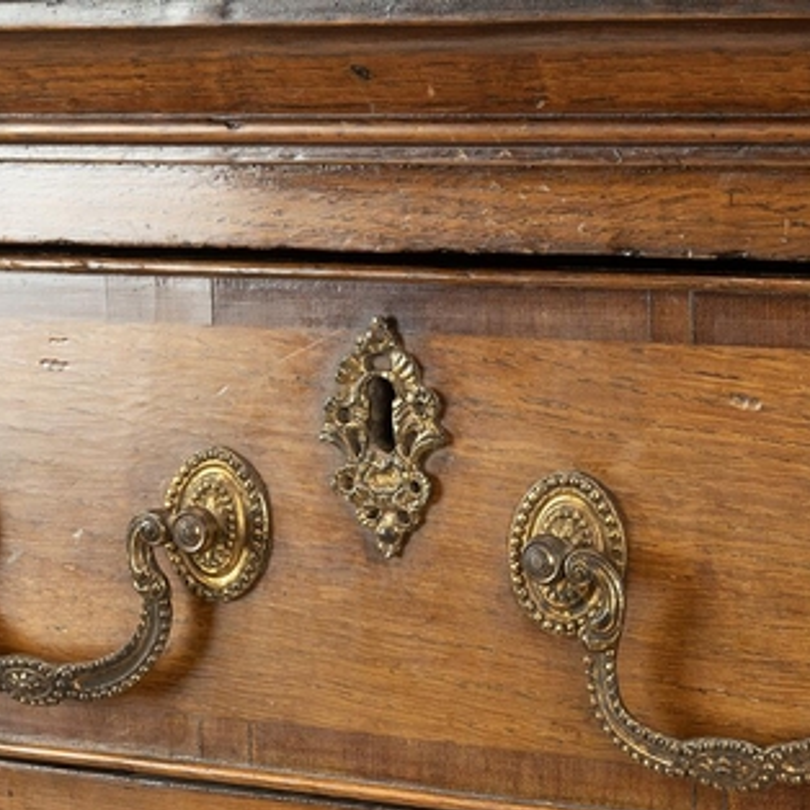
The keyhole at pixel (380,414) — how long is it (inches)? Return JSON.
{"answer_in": 0.6}
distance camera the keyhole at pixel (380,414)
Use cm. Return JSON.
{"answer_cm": 78.4}
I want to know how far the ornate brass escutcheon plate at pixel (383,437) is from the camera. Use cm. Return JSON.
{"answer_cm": 78.5}
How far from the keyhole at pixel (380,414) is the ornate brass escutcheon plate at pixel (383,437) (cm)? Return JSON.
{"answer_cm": 0.5}
